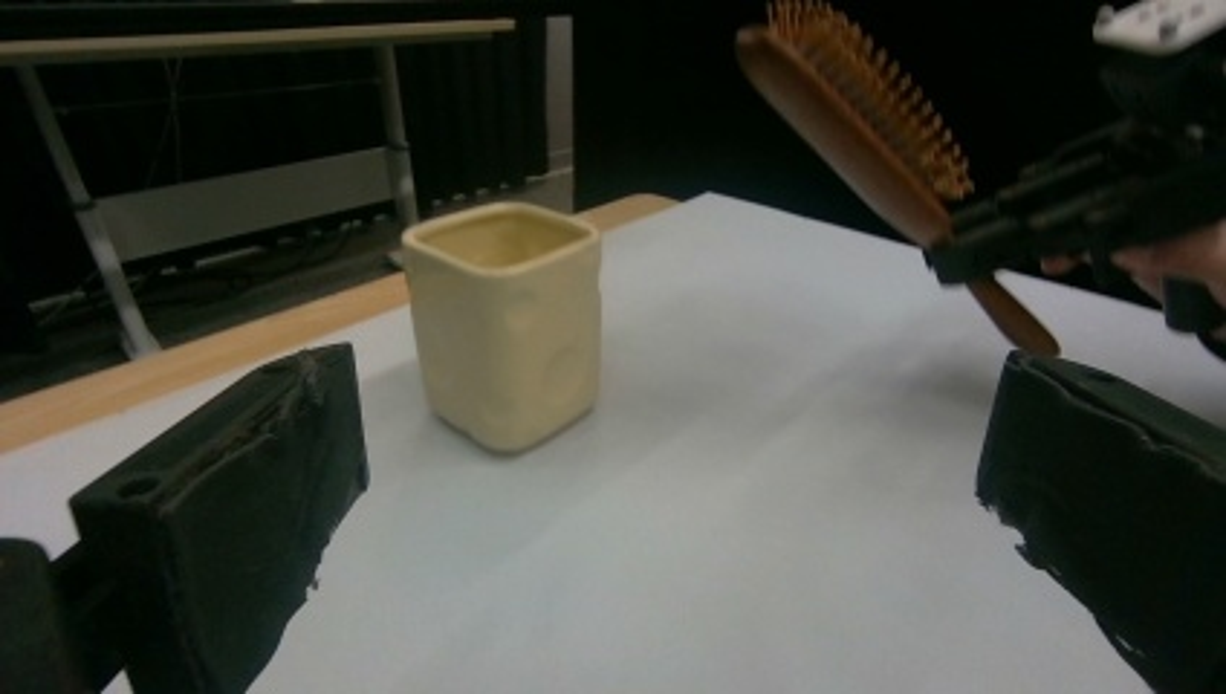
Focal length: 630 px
To grab the brown wooden hairbrush from the side while staying clear of the cream square cup, approach from its right or left side, camera's view? -> Right.
For a viewer looking at a mirror reflection of this photo, which item sits on the right-hand side, the brown wooden hairbrush or the cream square cup? -> The cream square cup.
